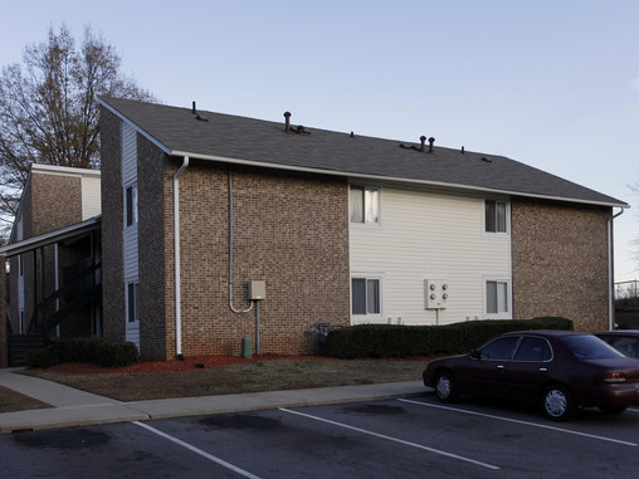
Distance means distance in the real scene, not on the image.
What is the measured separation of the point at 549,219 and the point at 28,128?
2865 centimetres

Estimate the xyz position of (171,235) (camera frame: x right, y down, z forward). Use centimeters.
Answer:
(-388, -10, 1937)

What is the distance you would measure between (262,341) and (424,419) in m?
9.16

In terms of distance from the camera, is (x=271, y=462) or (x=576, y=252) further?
(x=576, y=252)

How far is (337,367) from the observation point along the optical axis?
18704 millimetres

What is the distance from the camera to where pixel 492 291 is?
26282 mm

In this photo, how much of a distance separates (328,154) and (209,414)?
13239 millimetres

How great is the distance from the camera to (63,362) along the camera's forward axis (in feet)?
70.1

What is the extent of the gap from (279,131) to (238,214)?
21.7 feet

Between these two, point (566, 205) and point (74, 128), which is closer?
point (566, 205)

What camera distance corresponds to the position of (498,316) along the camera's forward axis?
26.2 metres

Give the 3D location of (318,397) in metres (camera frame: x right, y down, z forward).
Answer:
(-0.01, 2.99, 13.92)

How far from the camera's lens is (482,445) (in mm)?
9787

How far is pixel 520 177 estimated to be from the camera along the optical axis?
2921 cm

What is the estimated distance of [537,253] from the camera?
27.3 m

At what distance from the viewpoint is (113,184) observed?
2406cm

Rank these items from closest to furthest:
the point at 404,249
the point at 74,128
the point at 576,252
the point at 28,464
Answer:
the point at 28,464 → the point at 404,249 → the point at 576,252 → the point at 74,128

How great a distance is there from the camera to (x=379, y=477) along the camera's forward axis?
26.5ft

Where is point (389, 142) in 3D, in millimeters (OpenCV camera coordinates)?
(2874, -3988, 30398)

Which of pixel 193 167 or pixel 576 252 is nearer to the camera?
pixel 193 167

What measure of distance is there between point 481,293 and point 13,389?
16.0m

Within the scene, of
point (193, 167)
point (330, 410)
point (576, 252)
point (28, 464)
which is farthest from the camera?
point (576, 252)

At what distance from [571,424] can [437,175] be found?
14545 millimetres
